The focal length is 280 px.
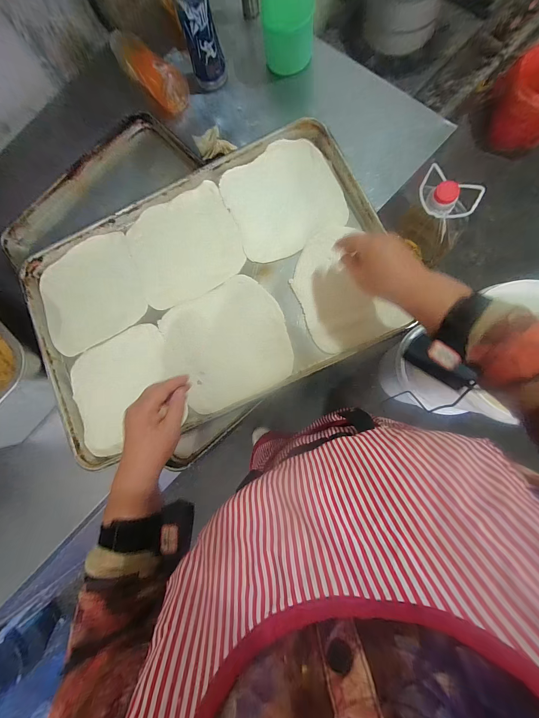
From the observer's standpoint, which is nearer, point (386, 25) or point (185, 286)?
point (185, 286)

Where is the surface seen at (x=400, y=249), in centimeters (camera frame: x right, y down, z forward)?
(15.1, -12.6, 31.8)

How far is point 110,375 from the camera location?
478 millimetres

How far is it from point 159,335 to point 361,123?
0.598m

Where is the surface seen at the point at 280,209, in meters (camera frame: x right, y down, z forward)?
(0.020, -0.262, 0.483)

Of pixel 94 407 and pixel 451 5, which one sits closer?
pixel 94 407

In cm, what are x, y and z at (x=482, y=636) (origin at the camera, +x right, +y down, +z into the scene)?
(9.9, 12.9, 12.9)

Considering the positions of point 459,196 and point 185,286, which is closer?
point 185,286

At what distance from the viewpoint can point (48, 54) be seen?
657mm

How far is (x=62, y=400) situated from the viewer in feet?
1.540

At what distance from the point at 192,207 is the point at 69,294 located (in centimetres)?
27.6

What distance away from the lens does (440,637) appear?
13.3cm

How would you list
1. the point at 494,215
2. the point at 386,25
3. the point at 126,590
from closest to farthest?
the point at 126,590 < the point at 386,25 < the point at 494,215

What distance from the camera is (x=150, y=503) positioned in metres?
0.320

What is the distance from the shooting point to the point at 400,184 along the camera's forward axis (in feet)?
1.760

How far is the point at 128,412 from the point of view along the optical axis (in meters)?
0.335

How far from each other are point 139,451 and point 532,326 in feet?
1.391

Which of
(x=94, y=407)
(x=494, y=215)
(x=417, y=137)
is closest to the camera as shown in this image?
(x=94, y=407)

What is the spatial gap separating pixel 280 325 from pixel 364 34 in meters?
1.367

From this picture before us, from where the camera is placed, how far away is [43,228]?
1.898 ft

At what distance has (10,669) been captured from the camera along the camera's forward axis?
1025mm

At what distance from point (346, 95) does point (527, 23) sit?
124.5cm

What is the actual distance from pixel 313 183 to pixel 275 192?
2.69 inches
